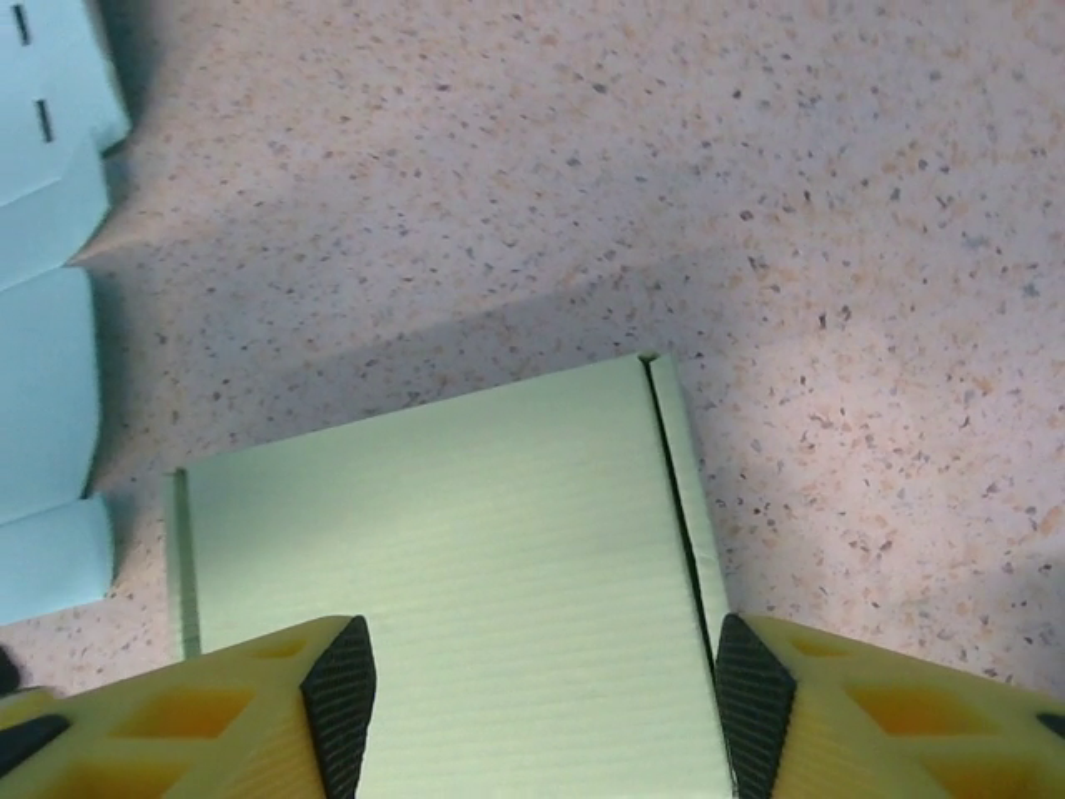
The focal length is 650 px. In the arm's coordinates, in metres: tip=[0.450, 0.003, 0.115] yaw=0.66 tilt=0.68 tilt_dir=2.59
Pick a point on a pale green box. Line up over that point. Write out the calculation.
Pale green box: pixel (516, 533)
Going straight down, the gripper lands at: (616, 596)
Gap right in the picture: about -0.024 m
Gap up in the picture: about 0.015 m
Picture right, in the arm's axes = (cos(yaw), sin(yaw)) = (cos(0.66), sin(0.66)) = (0.790, 0.613)
Picture up, in the arm's axes = (-sin(yaw), cos(yaw)) = (-0.613, 0.790)
Move = gap right * picture right + gap up * picture up = -0.024 * (0.790, 0.613) + 0.015 * (-0.613, 0.790) = (-0.028, -0.003) m
Goal = tip + move = (0.450, 0.003) + (-0.028, -0.003) = (0.422, 0.000) m
Length of the move = sqrt((-0.028)^2 + (-0.003)^2) = 0.028 m
Lined up to begin with (within 0.02 m)? 0.028 >= 0.02, so no
